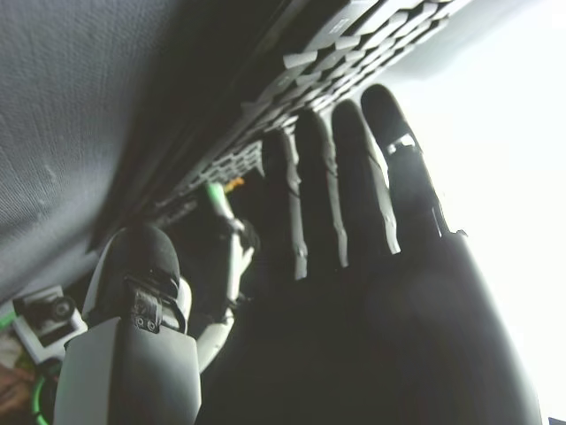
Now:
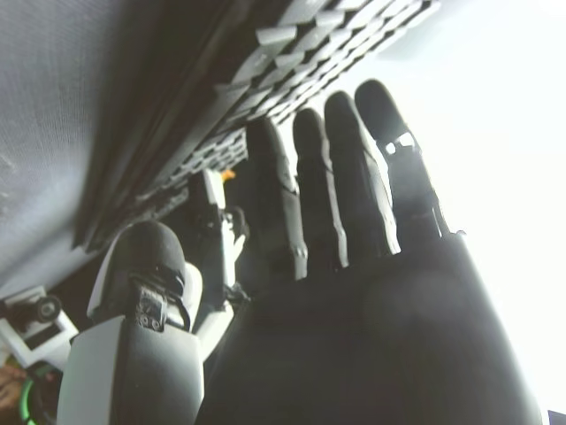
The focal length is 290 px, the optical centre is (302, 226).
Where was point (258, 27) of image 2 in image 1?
[285, 53]
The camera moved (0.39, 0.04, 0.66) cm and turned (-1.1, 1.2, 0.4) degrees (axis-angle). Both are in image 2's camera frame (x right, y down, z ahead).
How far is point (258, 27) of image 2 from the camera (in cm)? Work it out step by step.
Same point in image 1: (285, 53)
Lens distortion: small
Corrected for the turn = (285, 53) rotated by (1.1, -1.2, -0.4) degrees = (277, 45)
Shift in x = 277 - 258 = 19 px
Pixels from centre = 277 - 302 = -25 px
Depth = (focal length · move right - pixels from centre · move ahead) / shift = (290 · 0.39 - (-25) · 0.66) / 19 = (113.1 - (-16.5)) / 19 = 129.6 / 19 = 6.8 cm
